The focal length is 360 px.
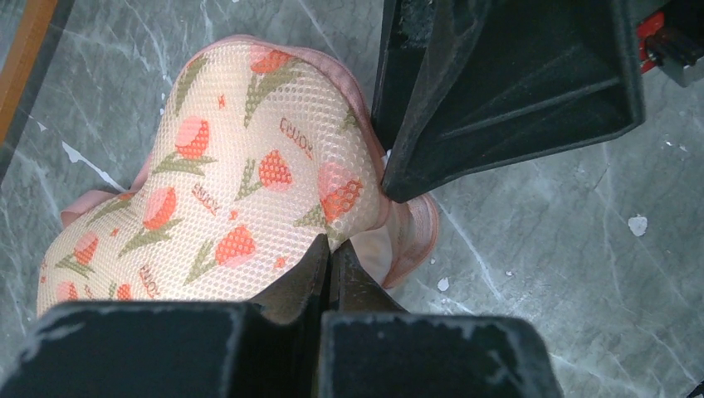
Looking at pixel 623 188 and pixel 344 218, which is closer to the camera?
pixel 344 218

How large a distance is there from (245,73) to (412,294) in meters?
0.16

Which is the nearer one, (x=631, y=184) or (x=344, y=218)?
(x=344, y=218)

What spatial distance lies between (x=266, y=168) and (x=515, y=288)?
15.4 cm

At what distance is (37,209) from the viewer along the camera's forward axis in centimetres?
29.5

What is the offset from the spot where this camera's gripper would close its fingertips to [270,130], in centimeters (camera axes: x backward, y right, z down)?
(-0.9, -3.0, -4.9)

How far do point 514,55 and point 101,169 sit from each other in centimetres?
29.8

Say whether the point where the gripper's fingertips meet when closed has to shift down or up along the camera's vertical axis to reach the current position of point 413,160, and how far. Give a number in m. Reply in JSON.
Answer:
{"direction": "up", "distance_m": 0.031}

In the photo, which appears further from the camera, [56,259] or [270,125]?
[56,259]

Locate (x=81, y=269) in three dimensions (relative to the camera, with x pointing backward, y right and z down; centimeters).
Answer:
(-21.1, -16.0, 4.1)

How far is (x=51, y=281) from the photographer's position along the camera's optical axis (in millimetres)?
222

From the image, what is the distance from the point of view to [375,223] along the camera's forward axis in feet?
0.43

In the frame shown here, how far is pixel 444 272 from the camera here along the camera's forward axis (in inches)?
8.46

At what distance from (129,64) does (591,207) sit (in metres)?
0.32

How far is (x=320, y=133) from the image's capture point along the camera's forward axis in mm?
136

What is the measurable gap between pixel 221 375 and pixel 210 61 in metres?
0.17

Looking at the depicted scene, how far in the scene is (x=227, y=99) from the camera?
16.9 centimetres

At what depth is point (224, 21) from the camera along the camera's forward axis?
237mm

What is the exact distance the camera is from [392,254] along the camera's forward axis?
0.15 metres

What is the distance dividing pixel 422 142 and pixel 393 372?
0.09 m

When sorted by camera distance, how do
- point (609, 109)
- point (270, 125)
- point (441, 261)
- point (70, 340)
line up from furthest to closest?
point (441, 261)
point (270, 125)
point (609, 109)
point (70, 340)

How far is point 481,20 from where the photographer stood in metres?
0.07

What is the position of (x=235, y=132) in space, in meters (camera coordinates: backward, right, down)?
(-0.170, -0.055, -0.033)

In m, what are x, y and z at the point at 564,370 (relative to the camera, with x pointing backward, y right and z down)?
(-0.203, 0.122, 0.097)

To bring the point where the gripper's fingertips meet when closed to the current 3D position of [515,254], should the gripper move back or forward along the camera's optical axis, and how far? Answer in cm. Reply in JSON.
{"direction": "forward", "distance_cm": 5.4}

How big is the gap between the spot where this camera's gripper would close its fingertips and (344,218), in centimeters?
2.8

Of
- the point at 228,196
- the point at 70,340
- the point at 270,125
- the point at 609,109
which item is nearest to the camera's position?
the point at 70,340
